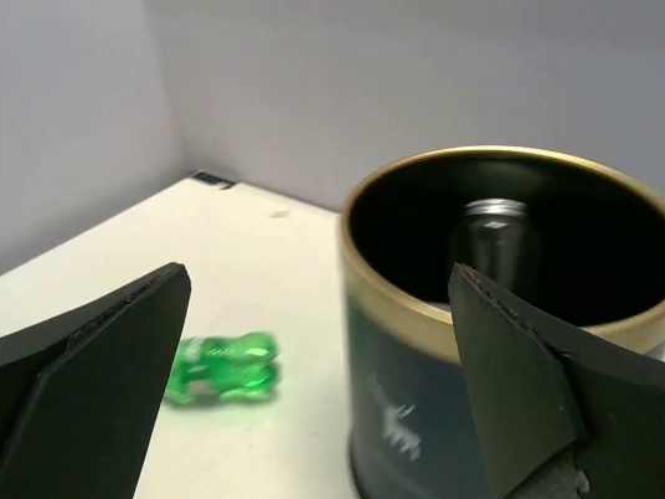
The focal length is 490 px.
- The white deer logo on the left side of the tool? Reply YES or NO.
- NO
